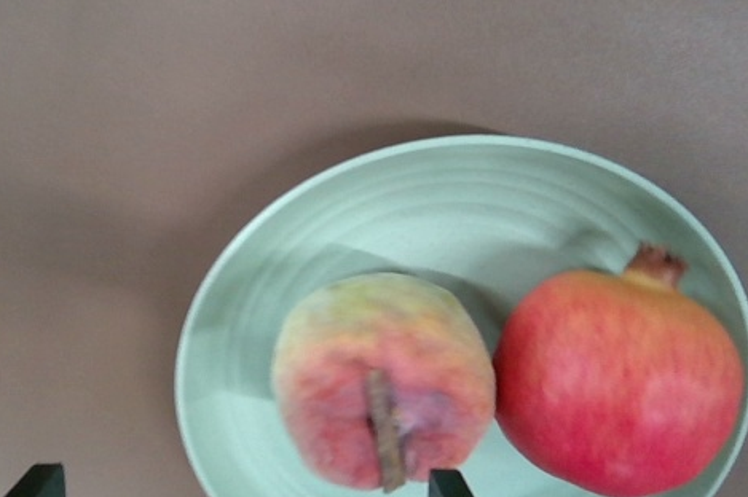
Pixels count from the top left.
What's the 3D distance the green plate located at <482, 215> to the red fruit located at <619, 373>? (Unit: centimetres)
7.5 cm.
What width must the gripper clear to close on the red fruit located at <619, 373>? (Unit: centimetres)
8.1 cm.
Where along the depth axis is the red fruit located at <619, 373>, counting from the camera? (Unit: centimetres)
19.8 cm.
